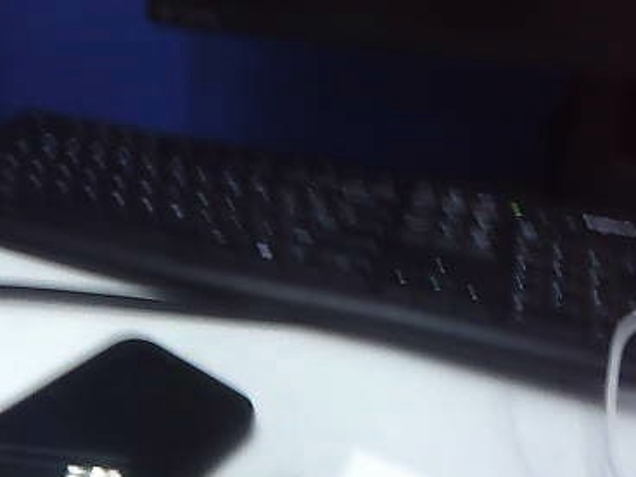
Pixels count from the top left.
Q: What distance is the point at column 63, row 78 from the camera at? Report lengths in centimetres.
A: 57.8 cm
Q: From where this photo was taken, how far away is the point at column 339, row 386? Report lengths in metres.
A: 0.393 m
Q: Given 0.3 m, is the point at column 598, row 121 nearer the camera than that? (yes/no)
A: no
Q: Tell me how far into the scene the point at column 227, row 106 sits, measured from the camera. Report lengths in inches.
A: 23.2 in
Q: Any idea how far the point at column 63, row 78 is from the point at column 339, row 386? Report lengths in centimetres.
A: 33.6 cm
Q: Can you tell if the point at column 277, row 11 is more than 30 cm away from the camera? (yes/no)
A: yes
